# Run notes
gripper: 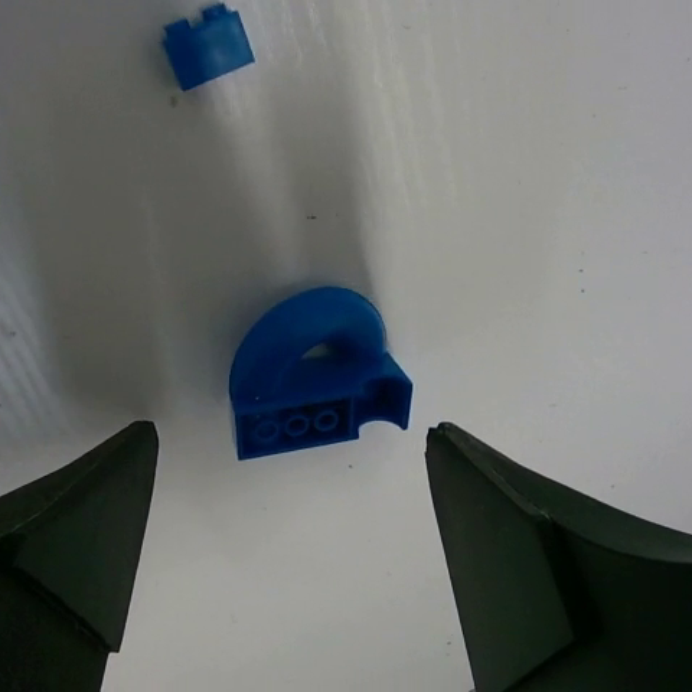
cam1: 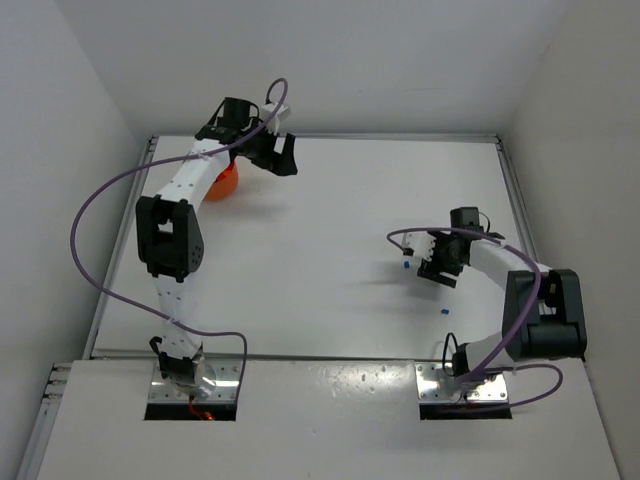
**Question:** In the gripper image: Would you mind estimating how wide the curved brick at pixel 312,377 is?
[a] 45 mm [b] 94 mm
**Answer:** a

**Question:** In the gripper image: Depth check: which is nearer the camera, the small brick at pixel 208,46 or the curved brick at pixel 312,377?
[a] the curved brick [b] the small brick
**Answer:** b

